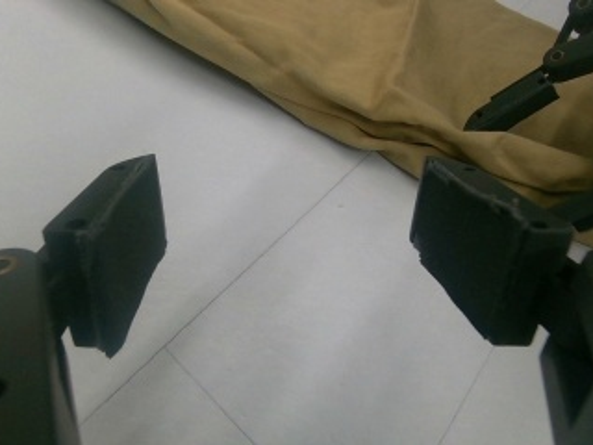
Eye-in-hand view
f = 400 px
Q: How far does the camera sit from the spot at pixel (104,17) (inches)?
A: 8.1 inches
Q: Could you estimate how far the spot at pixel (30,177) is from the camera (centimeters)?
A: 15.4 centimeters
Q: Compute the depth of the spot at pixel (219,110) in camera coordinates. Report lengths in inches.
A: 7.6 inches
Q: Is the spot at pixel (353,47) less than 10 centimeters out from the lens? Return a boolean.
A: false
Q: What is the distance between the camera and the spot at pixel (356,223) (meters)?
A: 0.181 meters
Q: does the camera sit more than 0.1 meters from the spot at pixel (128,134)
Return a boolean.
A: true
